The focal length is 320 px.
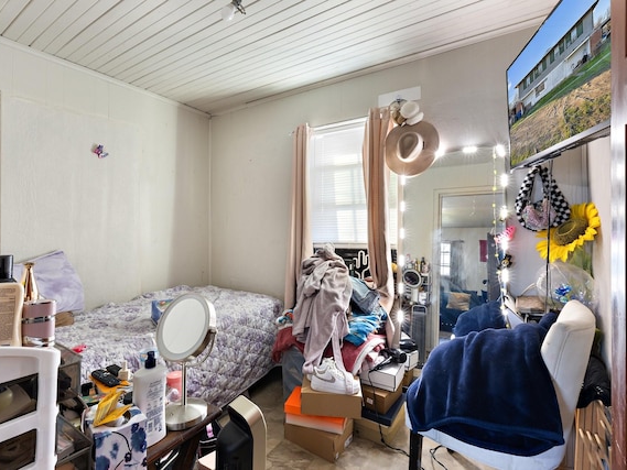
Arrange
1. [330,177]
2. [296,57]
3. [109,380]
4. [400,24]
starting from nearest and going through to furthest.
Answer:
[109,380] < [400,24] < [296,57] < [330,177]

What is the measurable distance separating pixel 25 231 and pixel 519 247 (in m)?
3.46

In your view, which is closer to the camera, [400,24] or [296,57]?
[400,24]

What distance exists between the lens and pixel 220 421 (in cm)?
204

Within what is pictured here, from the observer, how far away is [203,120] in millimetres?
3575

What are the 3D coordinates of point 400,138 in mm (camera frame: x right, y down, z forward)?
(645, -724, 2387)

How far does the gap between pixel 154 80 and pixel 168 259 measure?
5.59 feet

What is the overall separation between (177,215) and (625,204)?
11.1ft

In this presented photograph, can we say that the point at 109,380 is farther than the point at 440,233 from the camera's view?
No

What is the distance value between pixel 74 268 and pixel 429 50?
3257 millimetres

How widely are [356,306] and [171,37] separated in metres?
2.34

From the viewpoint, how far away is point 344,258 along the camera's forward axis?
9.37 feet

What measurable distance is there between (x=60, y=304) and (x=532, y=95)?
120 inches

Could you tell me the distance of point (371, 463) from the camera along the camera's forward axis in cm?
173

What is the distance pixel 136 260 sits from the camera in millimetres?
2932

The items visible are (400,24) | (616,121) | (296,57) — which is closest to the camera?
(616,121)

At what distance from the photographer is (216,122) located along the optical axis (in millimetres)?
3598

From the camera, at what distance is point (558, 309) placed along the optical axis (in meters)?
1.70

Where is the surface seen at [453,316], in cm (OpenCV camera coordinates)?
(98, 58, 228)

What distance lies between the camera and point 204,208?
358 centimetres

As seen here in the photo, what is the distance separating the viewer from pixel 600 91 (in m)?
1.01

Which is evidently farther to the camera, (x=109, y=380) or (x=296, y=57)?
(x=296, y=57)

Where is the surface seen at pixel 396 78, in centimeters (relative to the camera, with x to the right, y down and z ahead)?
(66, -126, 257)
